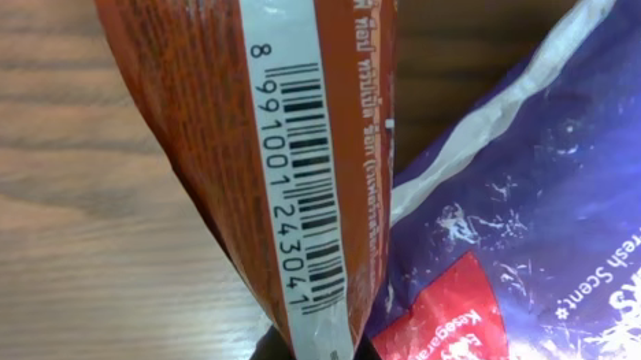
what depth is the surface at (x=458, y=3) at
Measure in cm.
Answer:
around 12.7 centimeters
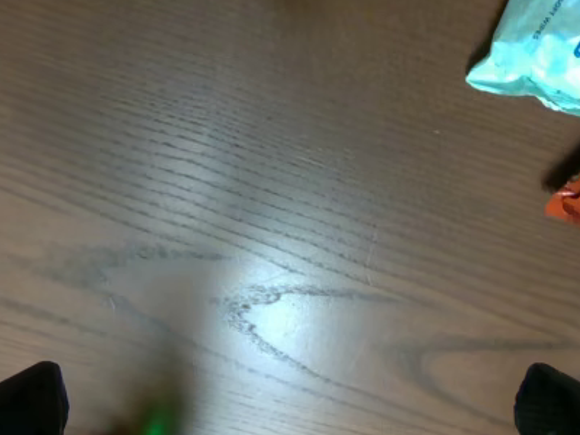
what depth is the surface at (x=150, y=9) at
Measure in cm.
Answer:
around 21.5 centimeters
